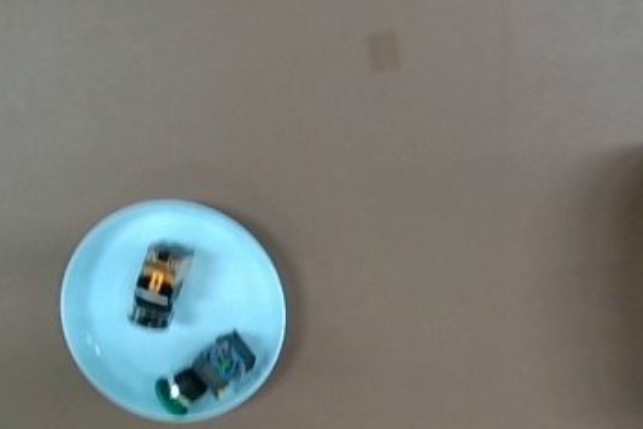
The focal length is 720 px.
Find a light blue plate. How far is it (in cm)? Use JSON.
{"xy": [231, 291], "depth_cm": 59.7}
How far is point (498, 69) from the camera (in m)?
0.566
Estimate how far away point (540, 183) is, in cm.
58.2
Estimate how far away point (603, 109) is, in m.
0.572
